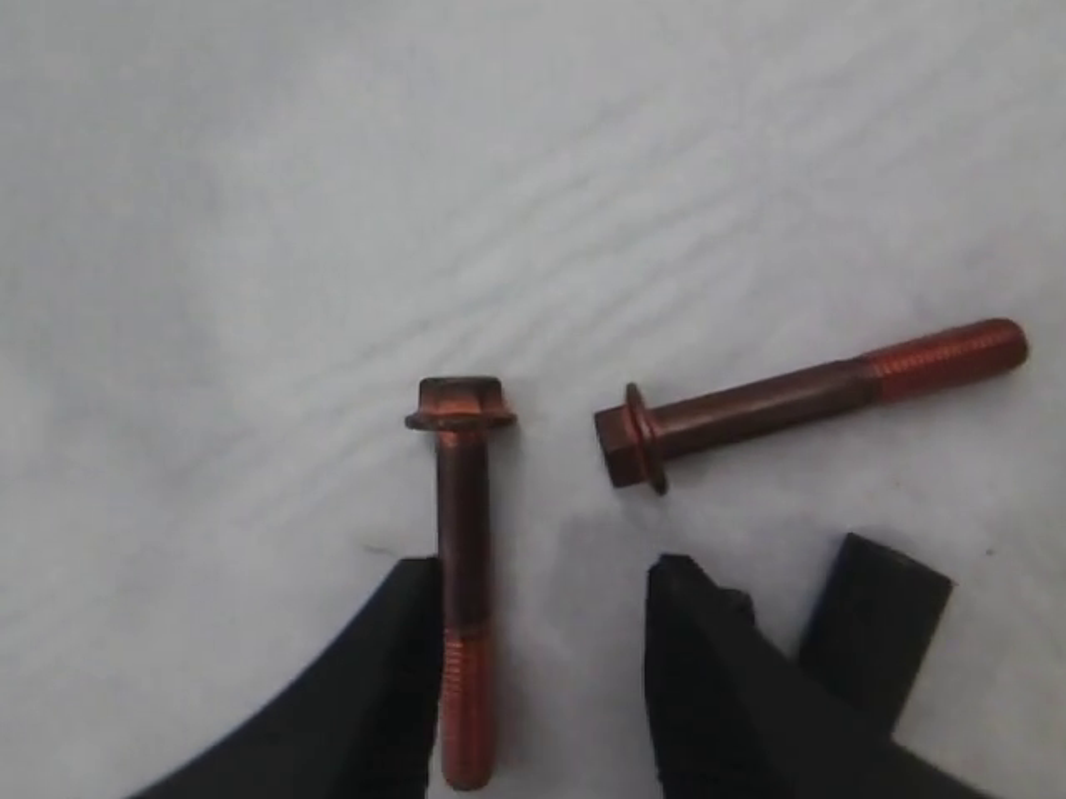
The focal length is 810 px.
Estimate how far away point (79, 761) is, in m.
0.173
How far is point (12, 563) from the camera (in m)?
0.178
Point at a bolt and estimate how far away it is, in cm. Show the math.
Position in the image: (642, 436)
Opposite edges: (601, 446), (991, 377)
Apparent span = sqrt((991 - 601)^2 + (446 - 377)^2) = 396 px
True span: about 7.1 cm
Depth = focal length * true span / apparent span = 810 * 7.1 / 396 = 14.5 cm
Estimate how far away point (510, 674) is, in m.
0.161
